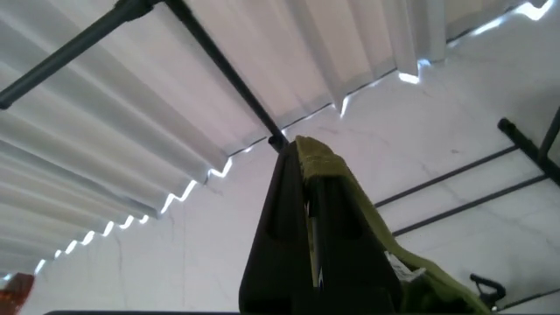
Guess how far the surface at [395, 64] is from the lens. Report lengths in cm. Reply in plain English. In camera coordinates, the surface at [395, 64] has a depth of 153.0 centimetres.
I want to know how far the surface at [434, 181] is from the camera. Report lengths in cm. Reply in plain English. In this image, the depth of the surface at [434, 181] is roughly 118.0 centimetres.
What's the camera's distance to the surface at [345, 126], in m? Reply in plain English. Measured from the camera, the surface at [345, 126] is 1.547 metres away.
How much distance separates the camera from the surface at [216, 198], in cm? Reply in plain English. The surface at [216, 198] is at a depth of 171.7 centimetres.
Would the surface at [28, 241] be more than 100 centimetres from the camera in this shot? yes
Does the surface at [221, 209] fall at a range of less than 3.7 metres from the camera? yes
